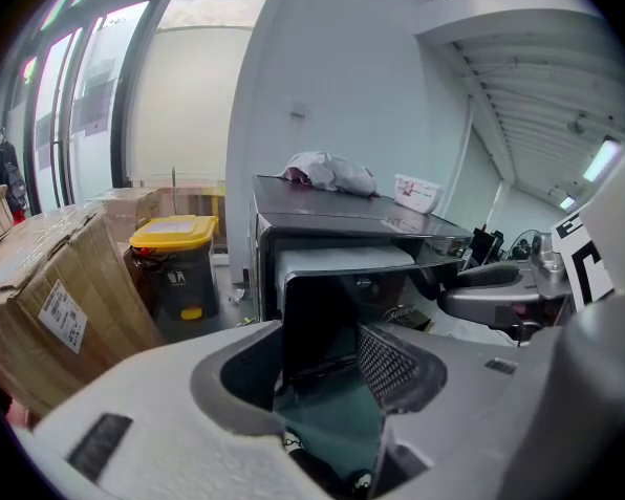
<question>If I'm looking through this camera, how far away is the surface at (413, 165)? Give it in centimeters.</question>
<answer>Approximately 114.9 centimeters.</answer>
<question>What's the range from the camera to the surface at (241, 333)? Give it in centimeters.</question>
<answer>Approximately 8.7 centimeters.</answer>
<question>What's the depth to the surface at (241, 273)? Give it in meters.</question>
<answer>Approximately 1.125 meters.</answer>
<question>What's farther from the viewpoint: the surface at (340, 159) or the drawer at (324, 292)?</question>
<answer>The surface at (340, 159).</answer>
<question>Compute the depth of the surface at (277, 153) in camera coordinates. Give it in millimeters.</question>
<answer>Approximately 825 millimeters.</answer>
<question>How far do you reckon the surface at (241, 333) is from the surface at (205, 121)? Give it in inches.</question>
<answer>Approximately 53.7 inches.</answer>
